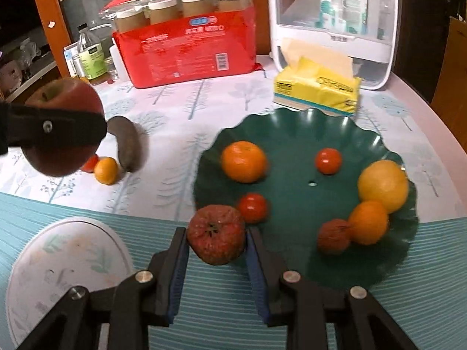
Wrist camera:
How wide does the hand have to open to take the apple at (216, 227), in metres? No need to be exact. 0.03 metres
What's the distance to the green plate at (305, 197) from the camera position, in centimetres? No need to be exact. 21 centimetres
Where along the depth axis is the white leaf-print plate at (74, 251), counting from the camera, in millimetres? 206 millimetres
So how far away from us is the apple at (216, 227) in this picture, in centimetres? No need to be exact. 11 centimetres
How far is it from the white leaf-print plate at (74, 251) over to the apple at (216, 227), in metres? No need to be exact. 0.20 metres
